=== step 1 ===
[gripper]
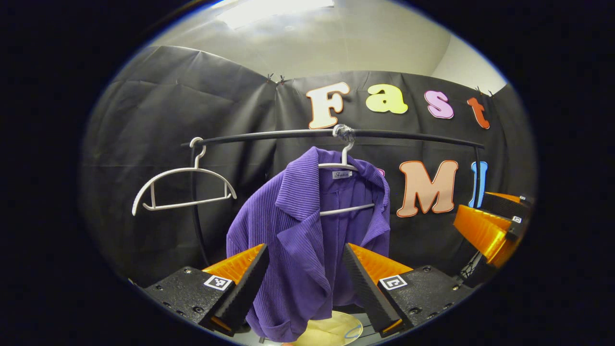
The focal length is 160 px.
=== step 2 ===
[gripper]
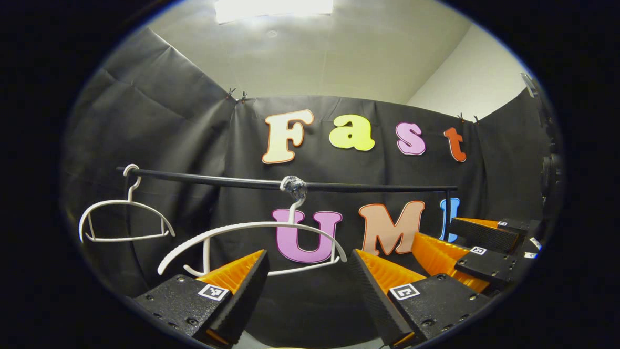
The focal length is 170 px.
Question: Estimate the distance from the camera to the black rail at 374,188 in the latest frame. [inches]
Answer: 11.7

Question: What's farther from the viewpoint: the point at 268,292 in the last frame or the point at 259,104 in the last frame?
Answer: point at 259,104 in the last frame

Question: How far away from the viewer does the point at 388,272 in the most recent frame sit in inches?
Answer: 3.9

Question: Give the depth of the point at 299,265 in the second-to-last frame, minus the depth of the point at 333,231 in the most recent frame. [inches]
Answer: -17.0

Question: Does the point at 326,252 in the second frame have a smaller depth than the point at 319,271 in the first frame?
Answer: no

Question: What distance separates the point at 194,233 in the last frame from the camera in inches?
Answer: 22.5

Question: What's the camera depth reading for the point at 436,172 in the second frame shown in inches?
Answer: 29.4

